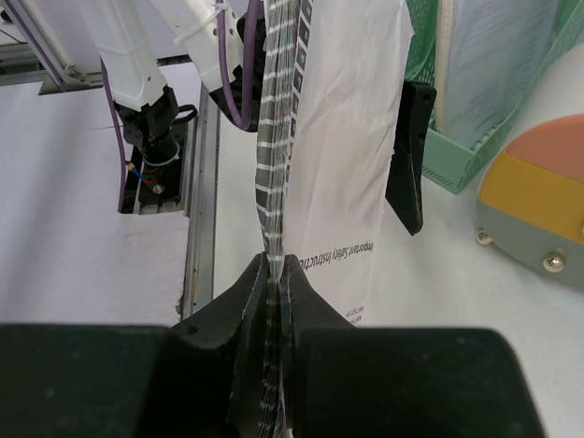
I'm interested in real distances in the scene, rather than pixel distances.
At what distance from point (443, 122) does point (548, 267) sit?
241 millimetres

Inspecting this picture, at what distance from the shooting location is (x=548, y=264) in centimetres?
42.7

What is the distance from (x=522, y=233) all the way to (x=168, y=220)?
49.7 centimetres

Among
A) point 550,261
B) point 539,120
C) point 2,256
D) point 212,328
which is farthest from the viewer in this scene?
point 2,256

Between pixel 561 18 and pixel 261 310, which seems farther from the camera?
pixel 561 18

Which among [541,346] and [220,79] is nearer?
[220,79]

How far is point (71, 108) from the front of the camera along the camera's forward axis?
2.554 feet

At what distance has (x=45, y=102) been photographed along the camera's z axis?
80.0 cm

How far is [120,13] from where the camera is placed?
1.387 ft

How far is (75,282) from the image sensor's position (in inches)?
20.92

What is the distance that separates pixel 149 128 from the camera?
0.549m

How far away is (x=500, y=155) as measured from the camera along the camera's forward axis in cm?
38.5

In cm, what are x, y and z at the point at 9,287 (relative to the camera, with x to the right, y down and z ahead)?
(-41.9, 10.1, 53.8)

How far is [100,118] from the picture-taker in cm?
75.1

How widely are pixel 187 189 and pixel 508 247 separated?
487mm

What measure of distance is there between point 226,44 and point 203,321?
13.96 inches

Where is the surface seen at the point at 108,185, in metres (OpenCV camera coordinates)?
(-0.321, -0.059, 0.640)
